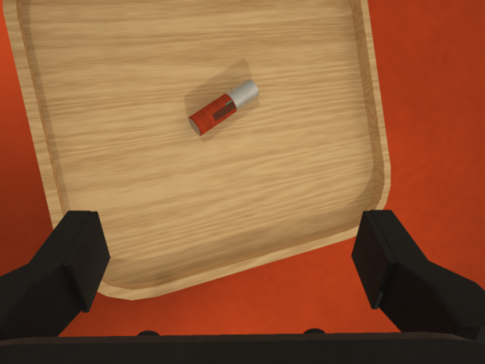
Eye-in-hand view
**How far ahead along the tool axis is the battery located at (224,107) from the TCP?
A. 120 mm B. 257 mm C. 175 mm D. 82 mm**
A

